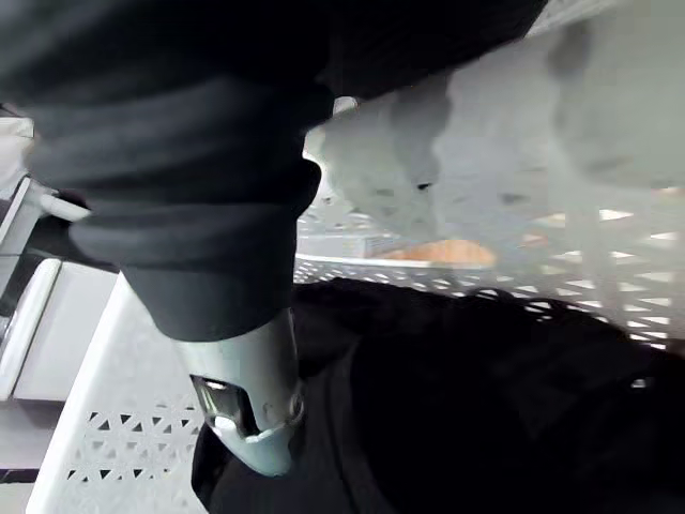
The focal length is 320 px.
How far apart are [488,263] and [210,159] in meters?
0.077

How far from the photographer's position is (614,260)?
0.222 feet

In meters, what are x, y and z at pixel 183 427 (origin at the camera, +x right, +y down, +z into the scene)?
(-0.084, 0.088, 0.179)

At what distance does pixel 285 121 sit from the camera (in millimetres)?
47

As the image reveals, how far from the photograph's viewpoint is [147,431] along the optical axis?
0.553 ft

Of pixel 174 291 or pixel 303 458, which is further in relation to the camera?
pixel 303 458

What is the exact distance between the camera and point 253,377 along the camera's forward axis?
0.064 meters

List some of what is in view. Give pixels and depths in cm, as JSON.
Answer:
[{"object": "black garment", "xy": [482, 406], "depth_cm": 10.3}]

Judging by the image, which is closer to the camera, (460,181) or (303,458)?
(460,181)

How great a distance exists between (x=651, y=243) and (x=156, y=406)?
8.14 inches

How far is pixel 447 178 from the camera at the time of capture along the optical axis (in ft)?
0.210

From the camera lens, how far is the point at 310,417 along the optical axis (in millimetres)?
110

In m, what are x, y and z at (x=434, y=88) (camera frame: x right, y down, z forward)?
(0.016, -0.030, 0.054)

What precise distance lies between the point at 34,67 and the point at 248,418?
63 millimetres

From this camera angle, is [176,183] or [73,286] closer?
[176,183]

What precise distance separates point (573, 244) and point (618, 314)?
1.25 inches

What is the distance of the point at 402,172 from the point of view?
6.9 cm

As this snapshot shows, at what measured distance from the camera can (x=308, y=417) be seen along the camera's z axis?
0.364 feet
